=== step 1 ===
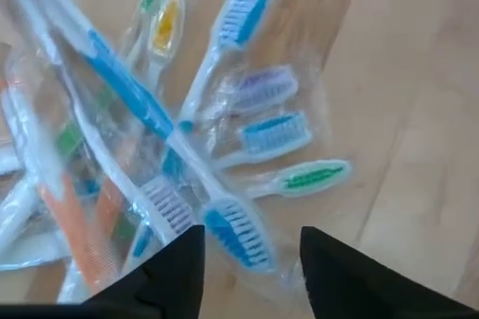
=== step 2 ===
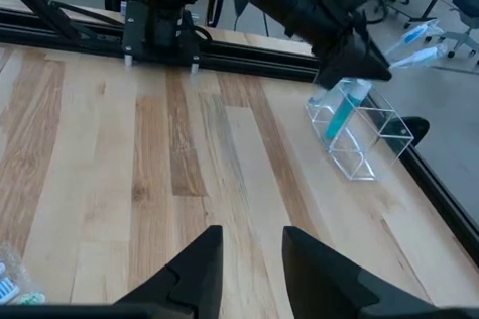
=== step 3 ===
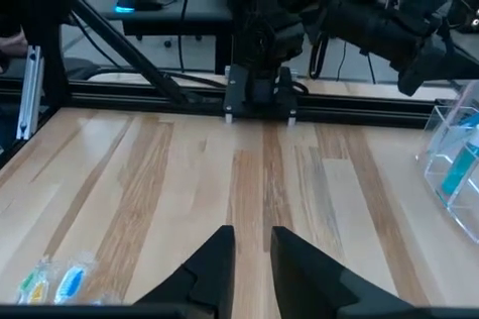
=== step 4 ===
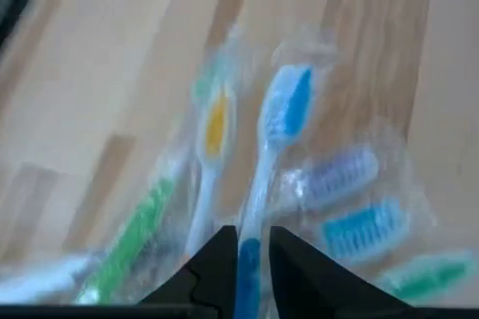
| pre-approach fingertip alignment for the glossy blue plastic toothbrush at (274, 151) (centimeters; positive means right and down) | (1.2, -1.8) |
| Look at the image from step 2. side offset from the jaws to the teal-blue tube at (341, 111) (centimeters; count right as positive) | 16.0 |
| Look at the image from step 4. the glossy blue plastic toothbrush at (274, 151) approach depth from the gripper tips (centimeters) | 4.1 |
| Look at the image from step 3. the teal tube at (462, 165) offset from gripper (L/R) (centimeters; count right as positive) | 28.7 |
